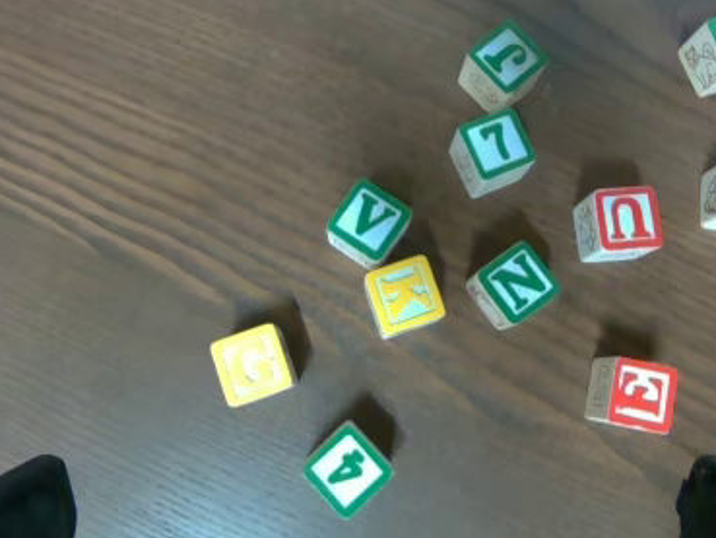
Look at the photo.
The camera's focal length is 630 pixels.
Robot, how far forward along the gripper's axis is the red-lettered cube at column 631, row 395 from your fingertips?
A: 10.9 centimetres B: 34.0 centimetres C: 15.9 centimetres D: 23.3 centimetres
C

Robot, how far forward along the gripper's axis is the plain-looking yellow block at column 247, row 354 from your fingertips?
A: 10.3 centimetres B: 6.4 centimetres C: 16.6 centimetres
C

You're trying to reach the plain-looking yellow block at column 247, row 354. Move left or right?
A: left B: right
A

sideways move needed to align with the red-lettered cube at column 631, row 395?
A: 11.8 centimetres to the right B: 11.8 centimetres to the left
A

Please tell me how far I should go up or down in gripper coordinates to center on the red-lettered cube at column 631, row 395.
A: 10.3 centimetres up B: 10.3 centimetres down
B

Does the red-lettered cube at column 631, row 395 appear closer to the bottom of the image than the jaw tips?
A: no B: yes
A

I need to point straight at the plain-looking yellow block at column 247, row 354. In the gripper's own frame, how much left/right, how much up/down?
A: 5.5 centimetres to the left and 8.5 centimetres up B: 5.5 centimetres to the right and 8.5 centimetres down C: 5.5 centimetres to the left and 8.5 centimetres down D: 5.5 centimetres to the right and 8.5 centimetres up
C

